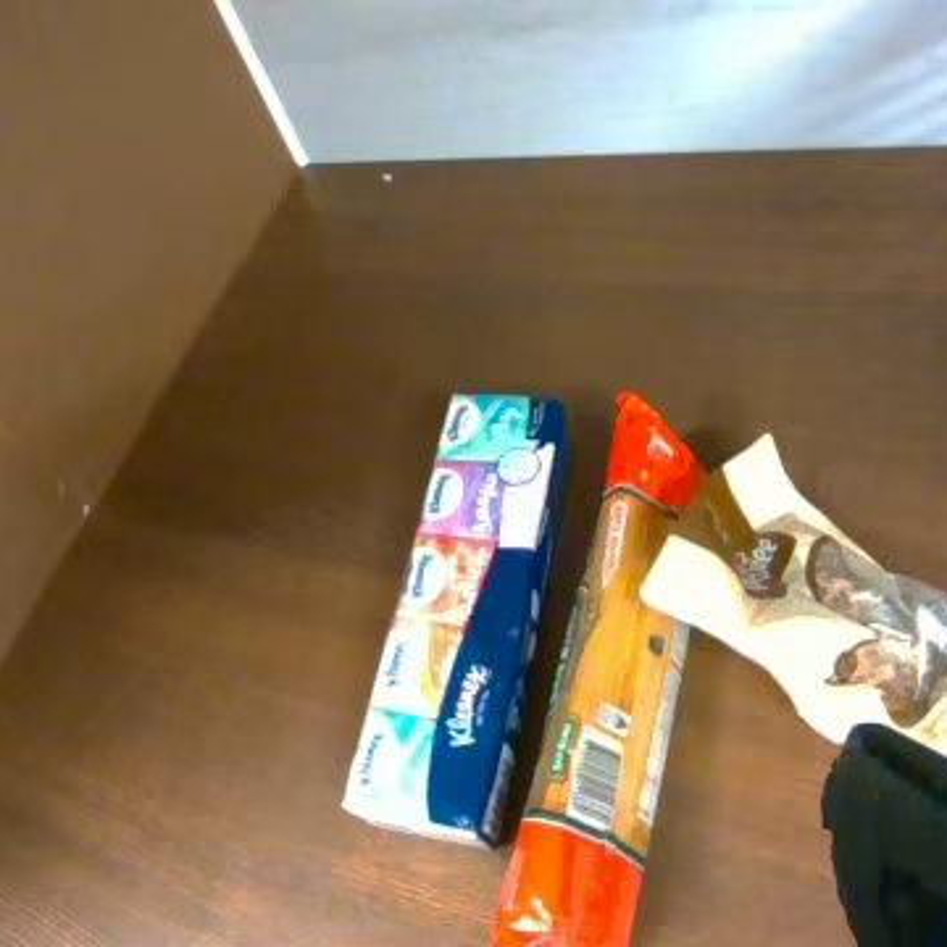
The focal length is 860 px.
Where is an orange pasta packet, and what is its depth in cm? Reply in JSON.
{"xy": [582, 843], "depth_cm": 38.5}
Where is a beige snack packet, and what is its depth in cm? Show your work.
Location: (879, 648)
Endpoints: (821, 735), (914, 579)
Size in the image = √((914 − 821)² + (735 − 579)²) = 182 px
Physical size ≈ 9.2 cm
Distance = focal length × physical size ÷ size in the image = 860 × 9.2 ÷ 182 = 43.5 cm
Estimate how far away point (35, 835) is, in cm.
54.5
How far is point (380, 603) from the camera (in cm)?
55.8
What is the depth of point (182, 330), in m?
0.758
